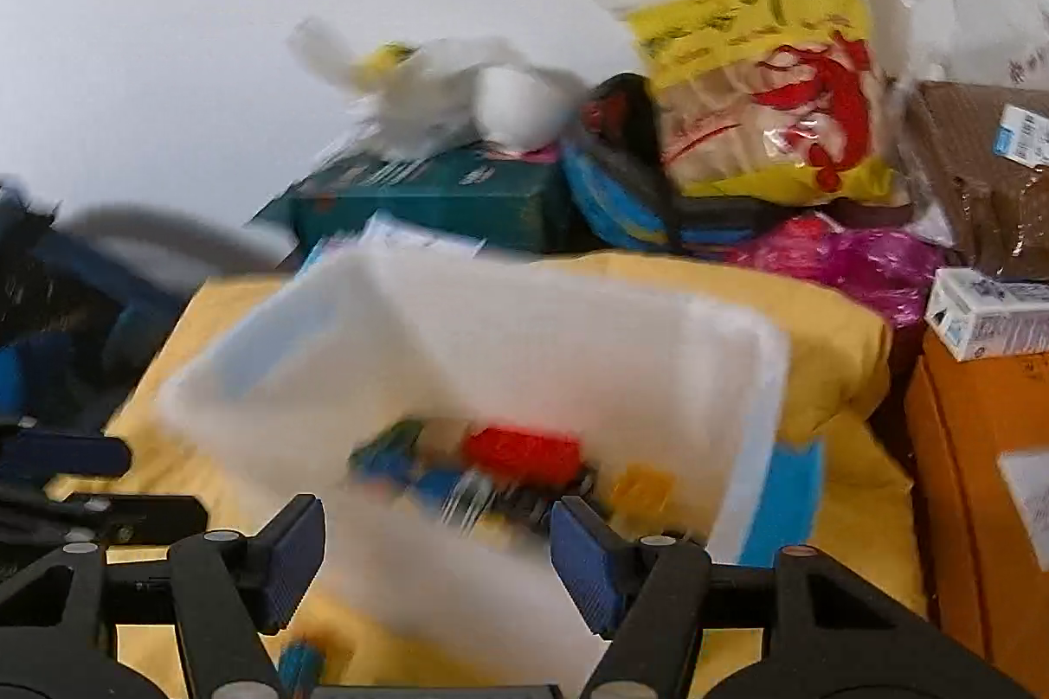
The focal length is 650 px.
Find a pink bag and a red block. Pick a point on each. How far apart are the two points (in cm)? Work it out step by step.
Pink bag: pixel (845, 261), depth ≈ 42.4 cm
Red block: pixel (521, 453), depth ≈ 38.7 cm
Gap across the image ≈ 29.3 cm
Depth gap = 42.4 − 38.7 = 3.7 cm
Straight-line distance = √(gap across the image² + depth gap²) = √(29.3² + 3.7²) = 29.5 cm
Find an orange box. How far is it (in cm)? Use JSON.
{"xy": [992, 460], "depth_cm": 24.3}
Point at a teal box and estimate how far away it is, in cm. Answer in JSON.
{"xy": [430, 193], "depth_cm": 58.1}
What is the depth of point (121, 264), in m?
0.788
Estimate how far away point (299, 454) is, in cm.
38.5
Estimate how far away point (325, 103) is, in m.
0.768
